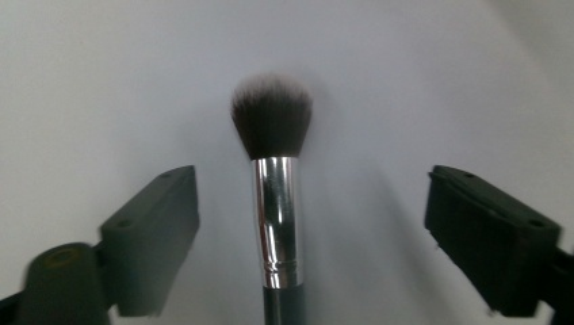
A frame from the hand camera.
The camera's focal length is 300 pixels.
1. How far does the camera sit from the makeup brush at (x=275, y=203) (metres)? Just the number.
0.115
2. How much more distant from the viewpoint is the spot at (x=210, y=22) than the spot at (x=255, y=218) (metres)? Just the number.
0.023
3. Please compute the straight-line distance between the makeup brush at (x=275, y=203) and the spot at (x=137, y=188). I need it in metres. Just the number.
0.071
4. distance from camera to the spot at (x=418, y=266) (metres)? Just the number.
0.125
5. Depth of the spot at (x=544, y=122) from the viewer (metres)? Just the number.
0.127
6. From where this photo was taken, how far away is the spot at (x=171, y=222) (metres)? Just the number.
0.077
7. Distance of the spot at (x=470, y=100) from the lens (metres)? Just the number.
0.131
